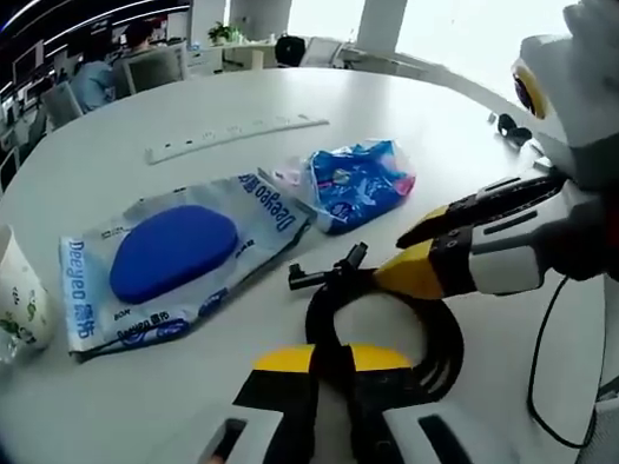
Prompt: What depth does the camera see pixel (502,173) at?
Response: About 391 mm.

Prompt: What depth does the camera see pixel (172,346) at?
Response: About 130 mm.

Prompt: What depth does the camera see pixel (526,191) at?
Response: About 95 mm.

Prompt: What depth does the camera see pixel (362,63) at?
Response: About 2192 mm.

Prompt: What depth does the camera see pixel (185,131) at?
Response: About 343 mm.

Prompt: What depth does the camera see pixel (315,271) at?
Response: About 185 mm.

